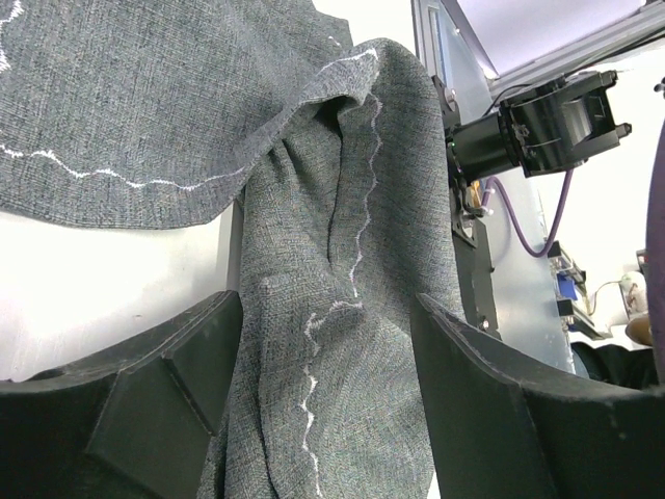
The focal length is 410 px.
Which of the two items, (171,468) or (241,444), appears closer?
(171,468)

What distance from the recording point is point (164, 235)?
15.8cm

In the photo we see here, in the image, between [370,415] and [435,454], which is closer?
[435,454]

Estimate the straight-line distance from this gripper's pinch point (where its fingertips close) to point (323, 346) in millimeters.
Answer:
18

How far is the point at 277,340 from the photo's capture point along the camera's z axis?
13.5cm

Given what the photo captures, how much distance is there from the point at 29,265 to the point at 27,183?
0.026m

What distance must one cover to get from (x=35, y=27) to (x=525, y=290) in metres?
0.617

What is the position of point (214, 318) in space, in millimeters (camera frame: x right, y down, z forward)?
(-35, 19, 117)

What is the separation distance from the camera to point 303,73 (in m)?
0.225

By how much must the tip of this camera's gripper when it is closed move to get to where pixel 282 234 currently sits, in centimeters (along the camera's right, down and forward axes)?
(-2.0, -2.5, 3.0)

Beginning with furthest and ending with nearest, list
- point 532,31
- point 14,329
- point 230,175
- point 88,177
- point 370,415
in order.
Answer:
1. point 532,31
2. point 370,415
3. point 230,175
4. point 88,177
5. point 14,329

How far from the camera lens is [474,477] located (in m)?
0.078

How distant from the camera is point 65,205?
0.131 m

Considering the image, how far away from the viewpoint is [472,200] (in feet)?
1.508

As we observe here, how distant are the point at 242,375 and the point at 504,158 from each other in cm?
35.5

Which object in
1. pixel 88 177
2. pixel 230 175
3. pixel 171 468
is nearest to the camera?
pixel 171 468

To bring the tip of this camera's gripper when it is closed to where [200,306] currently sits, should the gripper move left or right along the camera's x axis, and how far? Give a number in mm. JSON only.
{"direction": "left", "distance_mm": 37}

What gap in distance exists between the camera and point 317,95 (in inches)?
5.51

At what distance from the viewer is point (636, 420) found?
39 mm

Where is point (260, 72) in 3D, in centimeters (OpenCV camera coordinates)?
(-3.6, -8.5, 19.0)

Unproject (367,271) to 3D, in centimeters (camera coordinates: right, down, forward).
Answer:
(1.7, 1.1, 23.5)

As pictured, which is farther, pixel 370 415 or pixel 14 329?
pixel 370 415

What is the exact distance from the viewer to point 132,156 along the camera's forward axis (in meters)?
0.156

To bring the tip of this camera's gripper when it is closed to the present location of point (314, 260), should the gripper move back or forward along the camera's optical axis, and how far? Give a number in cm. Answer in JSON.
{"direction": "forward", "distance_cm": 4.1}

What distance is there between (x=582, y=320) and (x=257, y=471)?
840 mm

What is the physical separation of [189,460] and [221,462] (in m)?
0.054

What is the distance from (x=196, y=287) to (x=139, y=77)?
0.088m
